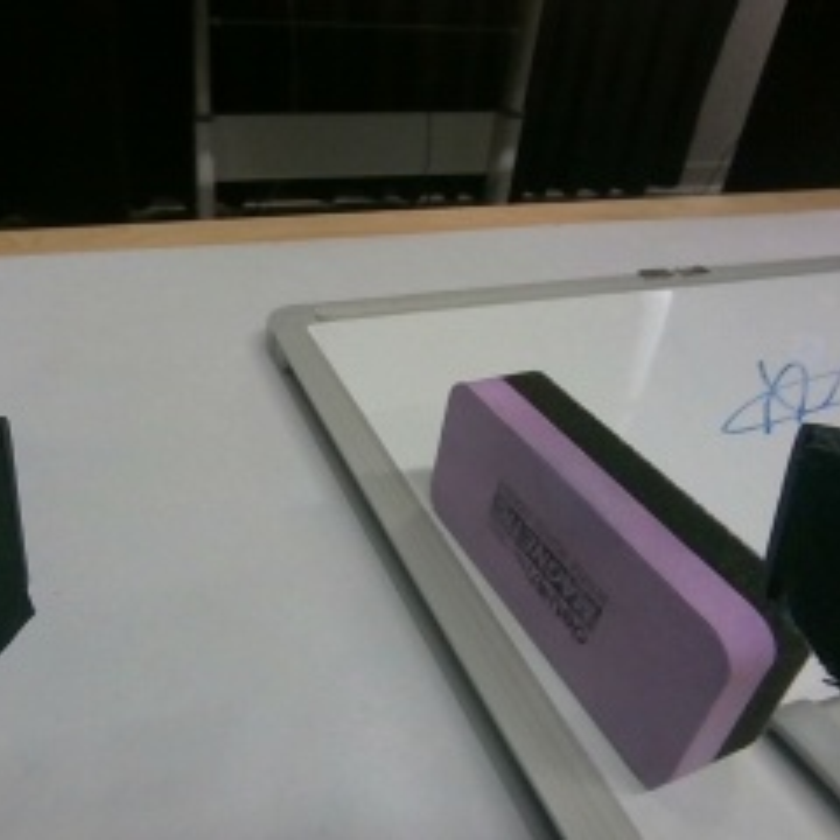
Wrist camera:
Operator: How far back from the lens is the purple rectangular magnetic whiteboard eraser?
Robot: 17.1 centimeters
Operator: What would a ruler say the purple rectangular magnetic whiteboard eraser is, lengthwise?
Robot: 11.1 centimeters
